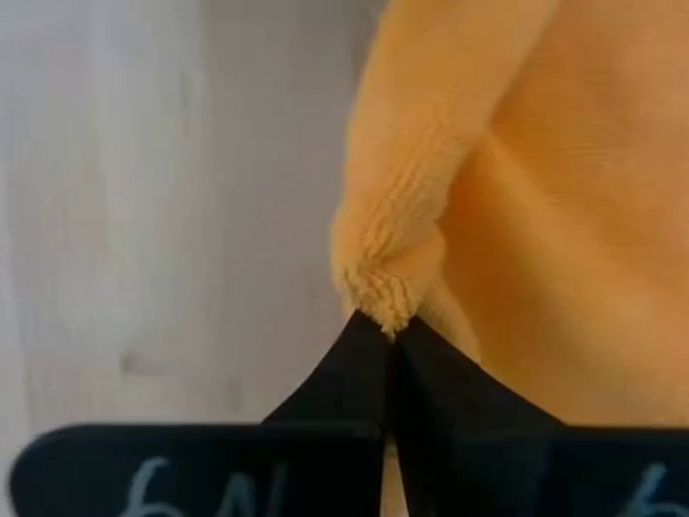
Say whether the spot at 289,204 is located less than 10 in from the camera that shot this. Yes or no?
Yes.
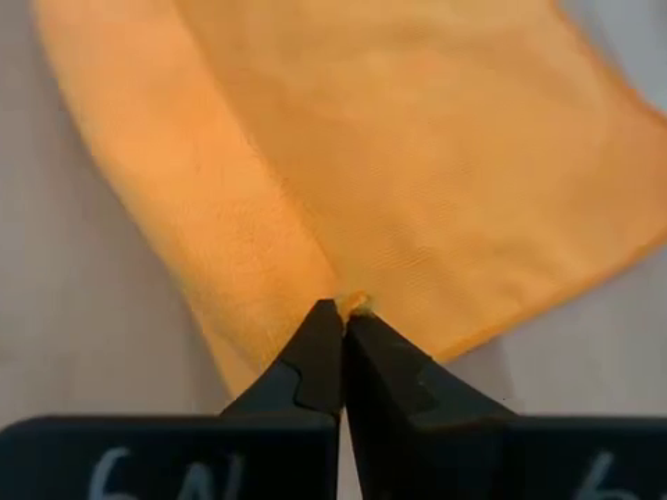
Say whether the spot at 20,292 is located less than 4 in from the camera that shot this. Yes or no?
No.
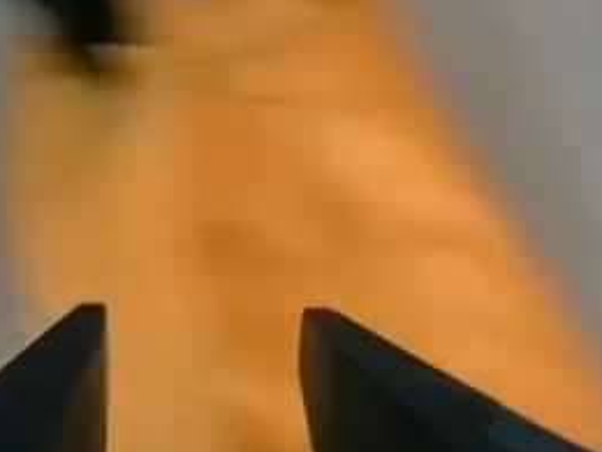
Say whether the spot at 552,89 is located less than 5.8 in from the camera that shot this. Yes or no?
No.
